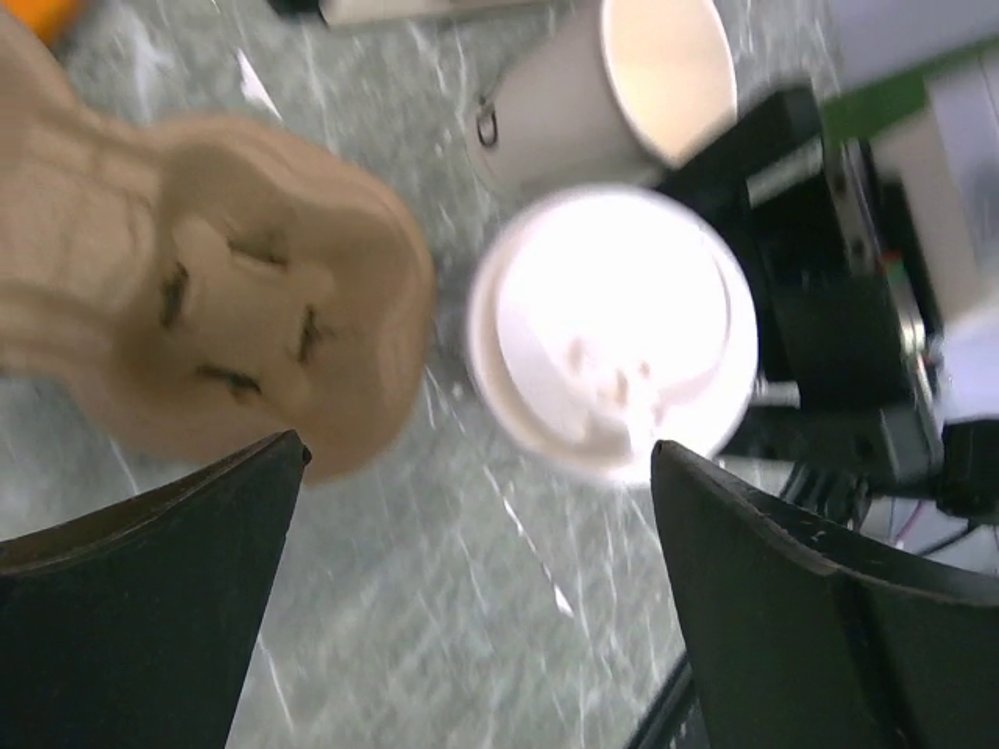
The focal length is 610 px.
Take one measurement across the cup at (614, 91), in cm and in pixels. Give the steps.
Actual size ~ 12.5 cm
Opposite edges: (477, 107), (735, 78)
Size in pixels = sqrt((735 - 477)**2 + (107 - 78)**2) = 260 px
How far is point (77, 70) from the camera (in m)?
0.213
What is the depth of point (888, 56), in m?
0.622
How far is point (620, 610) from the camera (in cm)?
38.1
